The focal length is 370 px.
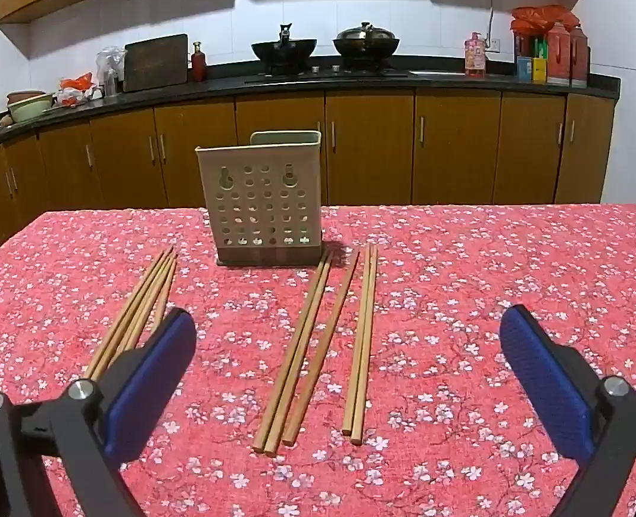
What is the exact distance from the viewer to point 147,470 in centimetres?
20.0

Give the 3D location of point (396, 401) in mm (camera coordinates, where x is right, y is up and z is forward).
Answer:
(55, -106, 252)

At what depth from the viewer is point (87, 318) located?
0.336 meters

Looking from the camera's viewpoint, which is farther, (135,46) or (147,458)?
(135,46)

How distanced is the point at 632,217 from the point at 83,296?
0.853 m

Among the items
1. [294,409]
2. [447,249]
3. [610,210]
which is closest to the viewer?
[294,409]

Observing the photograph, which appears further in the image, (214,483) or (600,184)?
(600,184)

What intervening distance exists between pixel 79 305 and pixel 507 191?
68.65 inches

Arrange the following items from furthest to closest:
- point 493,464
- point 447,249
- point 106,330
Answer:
point 447,249
point 106,330
point 493,464

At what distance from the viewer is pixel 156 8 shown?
5.228ft

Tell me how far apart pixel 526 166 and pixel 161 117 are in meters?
1.701

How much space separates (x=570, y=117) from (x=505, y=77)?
0.405 meters

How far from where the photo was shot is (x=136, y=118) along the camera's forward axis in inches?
54.79

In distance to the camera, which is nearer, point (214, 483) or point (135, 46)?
point (214, 483)

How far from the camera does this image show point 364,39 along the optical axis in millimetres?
1419

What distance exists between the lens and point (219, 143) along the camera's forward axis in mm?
1461

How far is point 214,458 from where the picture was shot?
214mm

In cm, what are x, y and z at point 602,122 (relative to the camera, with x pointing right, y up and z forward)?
(146.9, 65.6, 136.8)

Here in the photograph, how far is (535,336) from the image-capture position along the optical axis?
8.6cm

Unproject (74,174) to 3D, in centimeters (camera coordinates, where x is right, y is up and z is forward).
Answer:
(-124.4, 37.1, 151.5)

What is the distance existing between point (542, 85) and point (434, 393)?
5.497 ft

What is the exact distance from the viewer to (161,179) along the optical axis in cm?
153.8

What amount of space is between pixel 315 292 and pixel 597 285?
0.323m
